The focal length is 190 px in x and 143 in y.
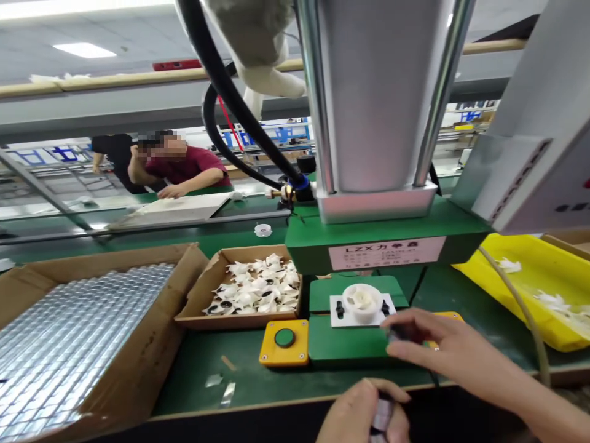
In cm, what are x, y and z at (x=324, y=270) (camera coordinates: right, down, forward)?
(2.0, 4.3, 13.0)

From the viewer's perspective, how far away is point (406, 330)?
8.04 inches

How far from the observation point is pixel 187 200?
3.380 feet

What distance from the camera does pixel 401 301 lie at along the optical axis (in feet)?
1.023

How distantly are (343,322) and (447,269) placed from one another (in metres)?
0.295

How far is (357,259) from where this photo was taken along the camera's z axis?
12.1 centimetres

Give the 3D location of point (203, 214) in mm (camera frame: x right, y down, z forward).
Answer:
(-388, -40, 893)

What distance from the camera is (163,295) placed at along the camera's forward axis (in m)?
0.354

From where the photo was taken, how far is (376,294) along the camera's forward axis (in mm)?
276

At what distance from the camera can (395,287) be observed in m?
0.335

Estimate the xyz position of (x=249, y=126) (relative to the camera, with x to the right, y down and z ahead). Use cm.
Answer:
(-2.1, -5.9, 9.3)

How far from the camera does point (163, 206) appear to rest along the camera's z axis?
39.35 inches

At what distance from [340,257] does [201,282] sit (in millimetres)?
400

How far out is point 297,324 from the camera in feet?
1.039
